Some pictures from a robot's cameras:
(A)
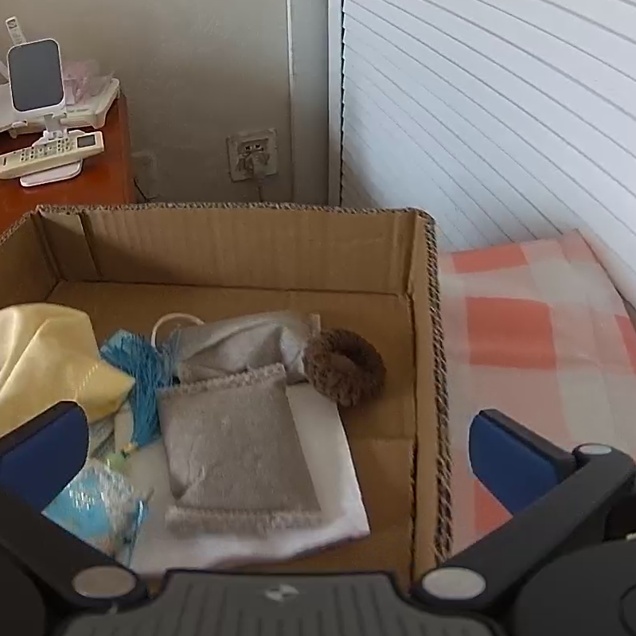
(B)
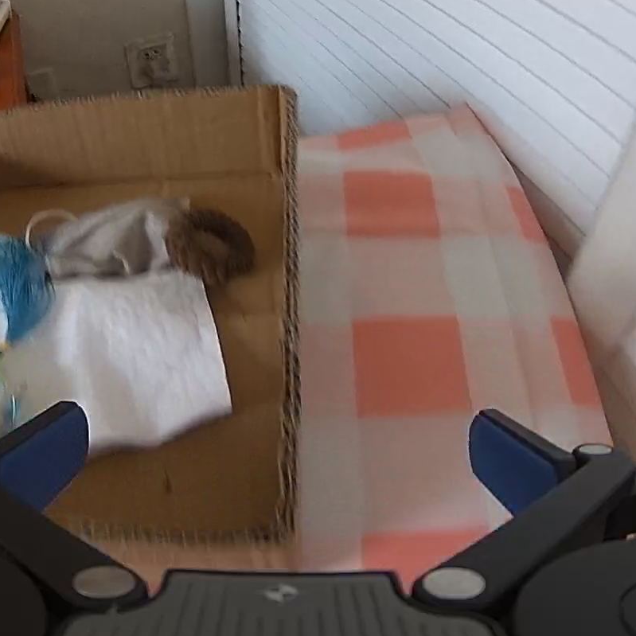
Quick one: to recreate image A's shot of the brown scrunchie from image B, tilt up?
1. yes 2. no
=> 1
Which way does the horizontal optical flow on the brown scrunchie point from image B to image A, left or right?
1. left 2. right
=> 2
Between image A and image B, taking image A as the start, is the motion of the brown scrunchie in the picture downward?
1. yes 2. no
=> 2
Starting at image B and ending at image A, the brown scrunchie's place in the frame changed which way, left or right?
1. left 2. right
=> 2
